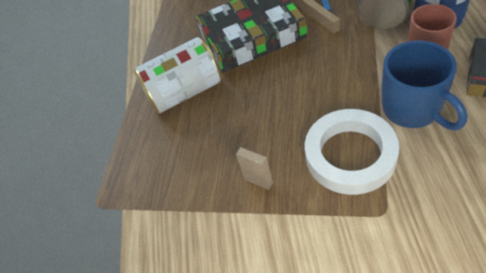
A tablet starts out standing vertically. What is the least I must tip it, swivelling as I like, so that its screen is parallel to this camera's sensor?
53°
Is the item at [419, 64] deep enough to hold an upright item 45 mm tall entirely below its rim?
yep
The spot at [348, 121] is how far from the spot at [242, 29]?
231 mm
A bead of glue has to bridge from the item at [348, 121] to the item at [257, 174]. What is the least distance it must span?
49 mm
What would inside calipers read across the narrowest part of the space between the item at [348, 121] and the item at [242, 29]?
169 mm
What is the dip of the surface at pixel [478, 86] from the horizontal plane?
90°
